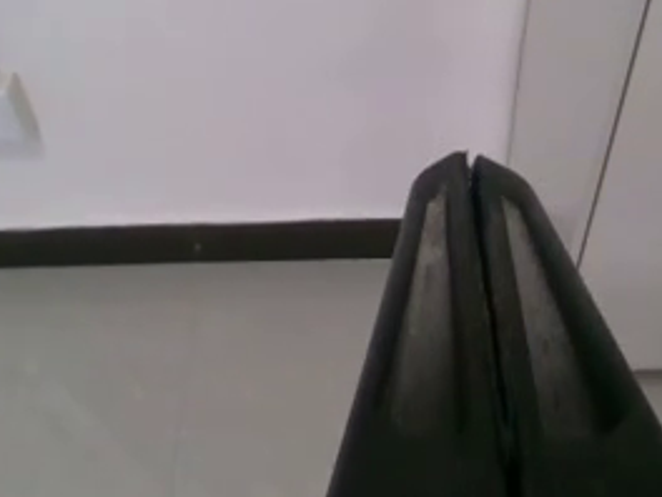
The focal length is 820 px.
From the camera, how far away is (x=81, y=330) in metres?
0.903

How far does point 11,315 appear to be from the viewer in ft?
3.017

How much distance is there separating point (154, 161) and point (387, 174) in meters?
0.238

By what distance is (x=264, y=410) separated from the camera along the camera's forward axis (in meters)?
0.839

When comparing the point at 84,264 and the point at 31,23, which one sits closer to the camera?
the point at 31,23

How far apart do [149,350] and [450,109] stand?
403mm

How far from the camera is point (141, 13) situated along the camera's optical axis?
2.372ft

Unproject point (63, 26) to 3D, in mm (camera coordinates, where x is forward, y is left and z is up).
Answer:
(733, 232, 195)

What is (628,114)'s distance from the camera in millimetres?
486

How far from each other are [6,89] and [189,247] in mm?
260

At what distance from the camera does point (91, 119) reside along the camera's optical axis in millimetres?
806

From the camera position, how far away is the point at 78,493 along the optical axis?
0.797m

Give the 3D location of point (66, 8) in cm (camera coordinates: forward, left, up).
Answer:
(72.0, 22.6, 20.7)

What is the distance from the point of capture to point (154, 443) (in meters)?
0.822

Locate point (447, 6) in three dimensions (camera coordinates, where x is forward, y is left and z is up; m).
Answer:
(0.712, -0.104, 0.215)

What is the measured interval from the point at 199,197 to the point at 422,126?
9.81 inches

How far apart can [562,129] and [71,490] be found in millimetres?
560

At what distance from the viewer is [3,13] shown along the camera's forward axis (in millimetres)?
725

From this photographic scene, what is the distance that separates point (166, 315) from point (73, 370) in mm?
108

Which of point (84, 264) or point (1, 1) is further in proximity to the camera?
point (84, 264)
